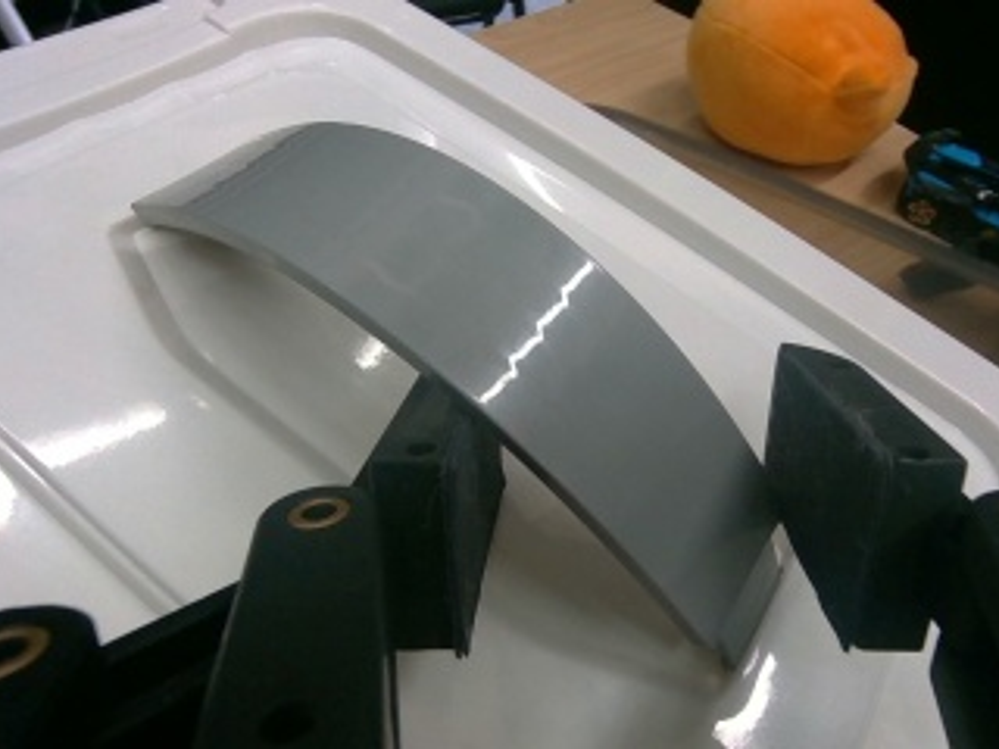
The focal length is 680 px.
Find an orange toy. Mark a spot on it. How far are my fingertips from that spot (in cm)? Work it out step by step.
Where the fingertips would meet: at (636, 413), depth ≈ 11.2 cm
Orange toy: at (800, 63), depth ≈ 39.7 cm
Ahead = object depth − fingertip depth = 39.7 − 11.2 = 28.5 cm
Right of the fingertips ≈ 12.5 cm
Down from the fingertips ≈ -19.0 cm
Distance = √(ahead² + right² + down²) = √(28.5² + 12.5² + (-19.0)²) = 36.5 cm
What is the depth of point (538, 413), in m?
0.087
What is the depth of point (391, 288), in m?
0.088
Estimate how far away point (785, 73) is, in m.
0.401
